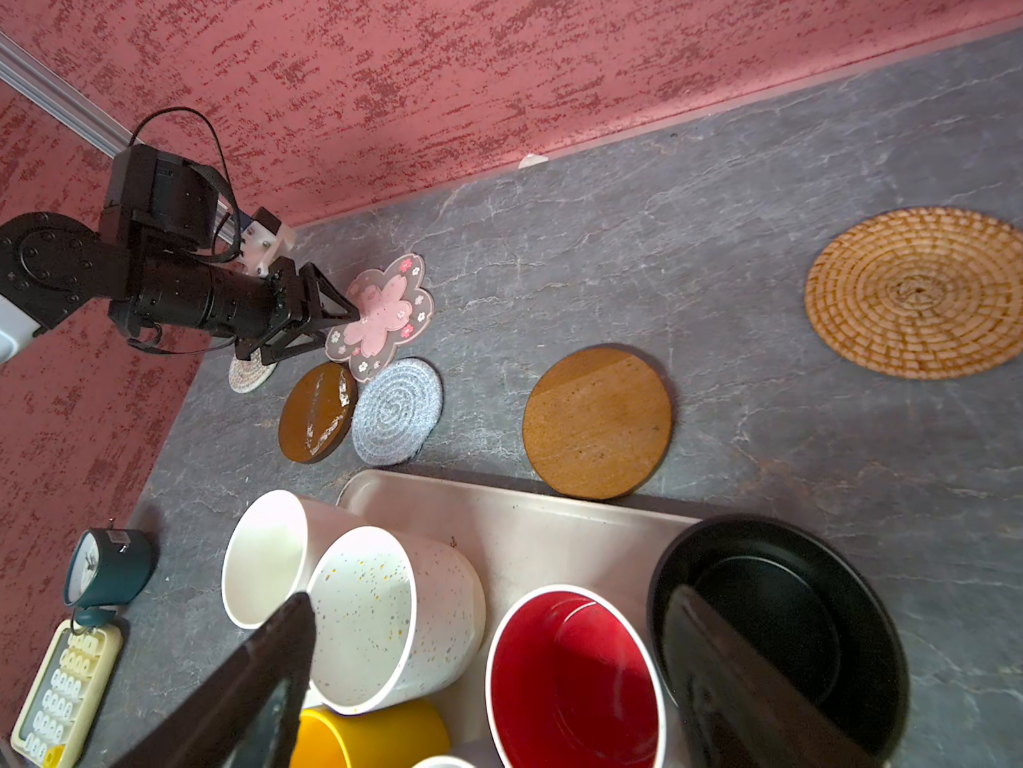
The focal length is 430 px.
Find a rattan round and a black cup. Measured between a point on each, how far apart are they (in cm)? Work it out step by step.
Rattan round: pixel (933, 293), depth: about 25.0 cm
Black cup: pixel (809, 599), depth: about 22.1 cm
Gap across the image: about 17.9 cm
Depth gap = 25.0 - 22.1 = 2.9 cm
Distance = sqrt(gap across the image^2 + depth gap^2) = sqrt(17.9^2 + 2.9^2) = 18.1 cm
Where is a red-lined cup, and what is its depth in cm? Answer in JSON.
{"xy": [568, 678], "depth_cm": 26.0}
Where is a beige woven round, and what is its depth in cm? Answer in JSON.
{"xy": [250, 376], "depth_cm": 58.9}
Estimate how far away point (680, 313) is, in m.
0.327
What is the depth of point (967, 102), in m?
0.285
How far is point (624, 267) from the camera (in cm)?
36.7
